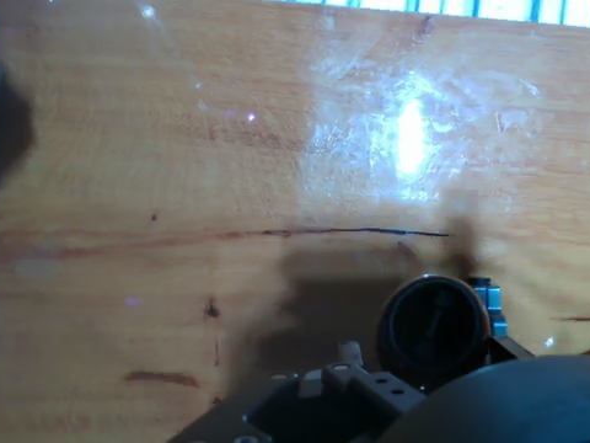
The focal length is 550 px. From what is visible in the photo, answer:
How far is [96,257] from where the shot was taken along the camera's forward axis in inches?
18.07

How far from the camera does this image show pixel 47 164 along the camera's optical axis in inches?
18.12

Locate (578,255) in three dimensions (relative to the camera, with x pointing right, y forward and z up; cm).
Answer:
(21.8, 41.7, -2.6)

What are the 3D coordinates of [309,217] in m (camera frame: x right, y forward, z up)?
(0.011, 0.439, 0.003)

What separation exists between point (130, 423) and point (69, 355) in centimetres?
7.5

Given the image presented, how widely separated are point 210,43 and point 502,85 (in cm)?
22.8

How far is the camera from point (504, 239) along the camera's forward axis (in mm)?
423

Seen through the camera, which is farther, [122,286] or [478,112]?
[122,286]

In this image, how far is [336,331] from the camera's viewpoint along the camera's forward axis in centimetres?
44.0

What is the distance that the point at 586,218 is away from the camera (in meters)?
0.42

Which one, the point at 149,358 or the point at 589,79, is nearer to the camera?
the point at 589,79

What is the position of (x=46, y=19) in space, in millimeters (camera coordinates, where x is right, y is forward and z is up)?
(-196, 455, 160)

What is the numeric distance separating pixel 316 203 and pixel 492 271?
0.15 m

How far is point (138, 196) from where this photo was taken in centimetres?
45.3

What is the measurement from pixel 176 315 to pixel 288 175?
144 millimetres

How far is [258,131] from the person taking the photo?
44.1 centimetres

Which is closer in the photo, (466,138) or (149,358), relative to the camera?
(466,138)

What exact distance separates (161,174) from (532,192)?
291 millimetres

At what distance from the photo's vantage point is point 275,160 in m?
0.44

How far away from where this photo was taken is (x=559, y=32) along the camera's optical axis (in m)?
0.41

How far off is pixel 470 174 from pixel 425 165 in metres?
0.04
